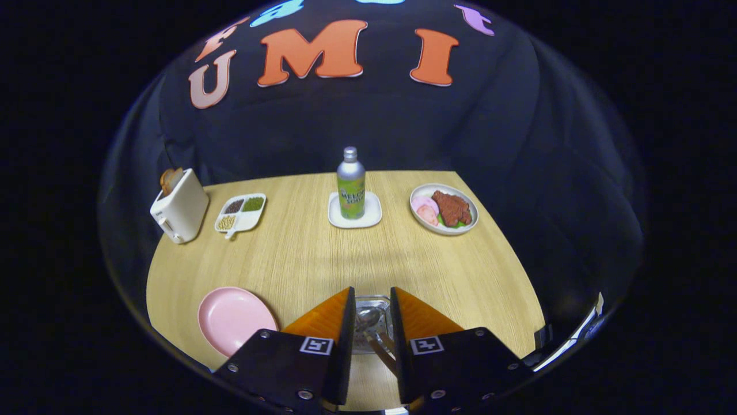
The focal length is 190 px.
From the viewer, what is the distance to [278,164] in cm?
68.5

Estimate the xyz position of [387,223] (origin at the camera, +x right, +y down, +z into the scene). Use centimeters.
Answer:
(3.6, 2.3, 46.8)

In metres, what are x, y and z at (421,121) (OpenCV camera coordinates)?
(0.171, -0.380, 0.576)

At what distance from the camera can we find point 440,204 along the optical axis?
491 millimetres

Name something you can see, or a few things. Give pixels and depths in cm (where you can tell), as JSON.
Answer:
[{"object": "brown handle", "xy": [380, 351]}, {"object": "pink plate", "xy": [233, 318], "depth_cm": 23.8}, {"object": "wooden table", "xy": [311, 253], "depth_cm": 39.1}, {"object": "bottle", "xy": [350, 183], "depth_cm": 38.3}, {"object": "wire cutlery holder", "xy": [372, 302]}, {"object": "white toaster", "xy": [179, 206]}]

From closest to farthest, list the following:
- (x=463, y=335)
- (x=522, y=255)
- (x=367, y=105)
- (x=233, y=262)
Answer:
(x=463, y=335) → (x=233, y=262) → (x=367, y=105) → (x=522, y=255)

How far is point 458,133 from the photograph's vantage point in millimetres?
608

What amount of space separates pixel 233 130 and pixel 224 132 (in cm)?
5.2

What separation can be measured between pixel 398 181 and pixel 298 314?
1.749 feet

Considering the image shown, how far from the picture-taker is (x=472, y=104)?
1.645 ft

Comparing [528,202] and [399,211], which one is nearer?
[399,211]

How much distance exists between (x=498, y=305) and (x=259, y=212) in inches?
25.42

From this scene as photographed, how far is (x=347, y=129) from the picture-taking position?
598mm

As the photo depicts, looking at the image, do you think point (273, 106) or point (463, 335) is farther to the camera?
point (273, 106)

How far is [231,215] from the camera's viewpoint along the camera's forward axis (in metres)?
0.445

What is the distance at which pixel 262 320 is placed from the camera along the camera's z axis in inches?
9.89

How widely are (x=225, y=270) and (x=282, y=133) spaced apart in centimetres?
55.7

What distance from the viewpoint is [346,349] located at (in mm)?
67
